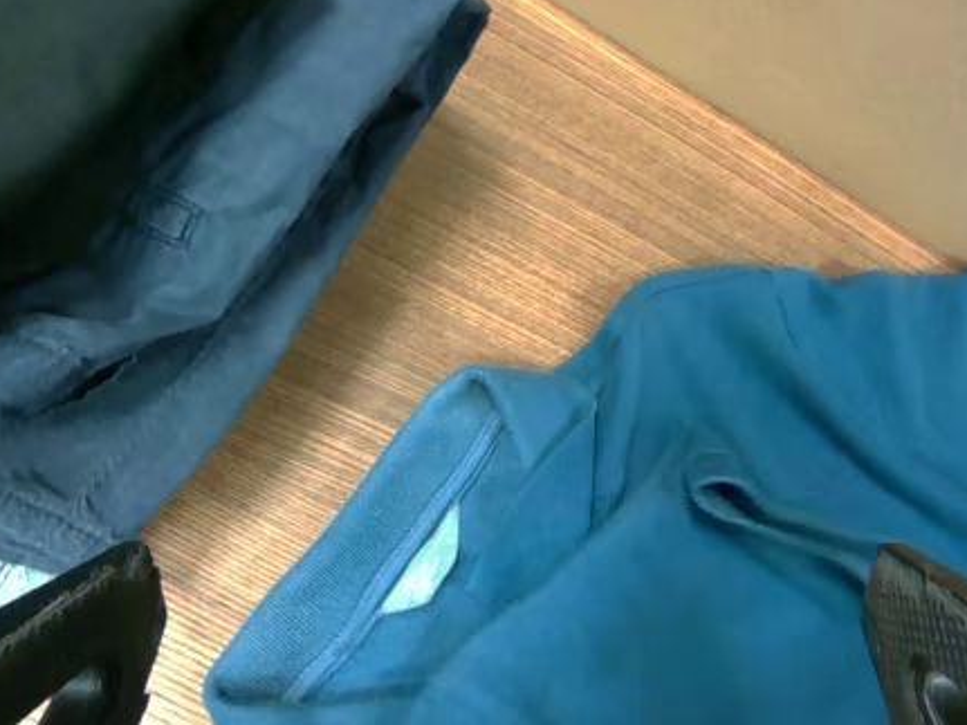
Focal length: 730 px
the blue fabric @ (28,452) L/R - Left.
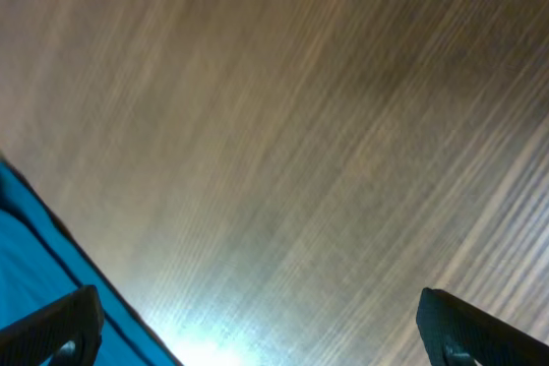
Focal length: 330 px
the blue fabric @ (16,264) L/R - Left.
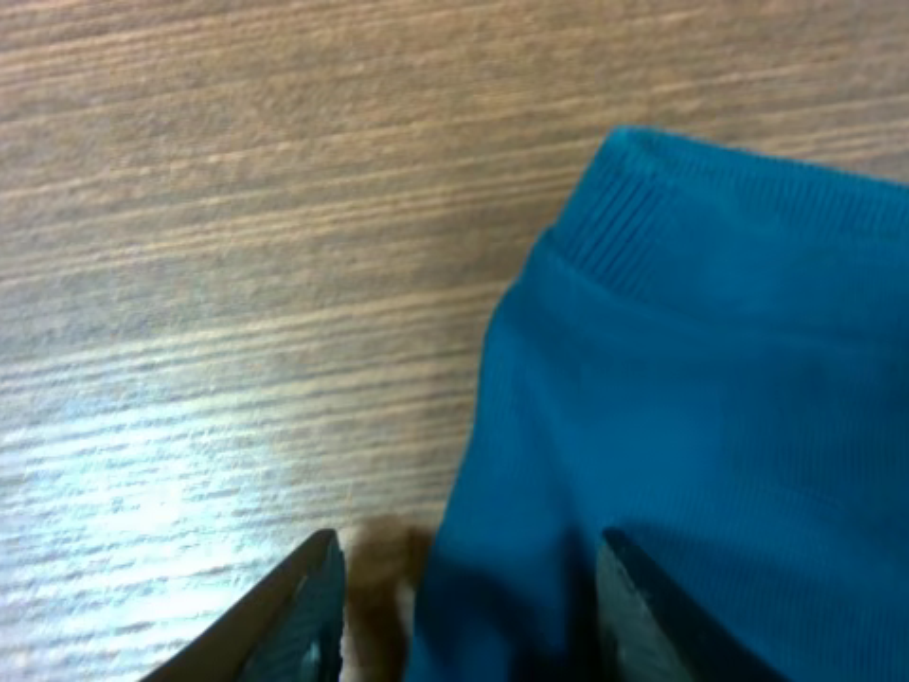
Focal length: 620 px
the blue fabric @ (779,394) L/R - Right.
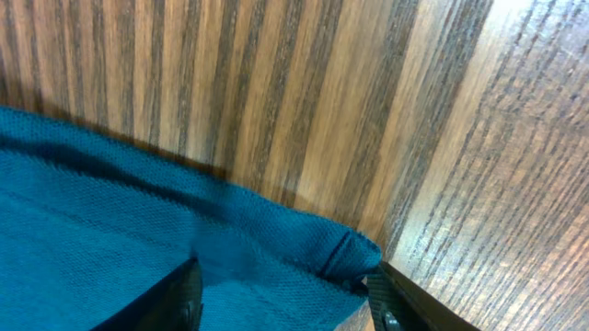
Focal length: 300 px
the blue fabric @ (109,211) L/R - Left.
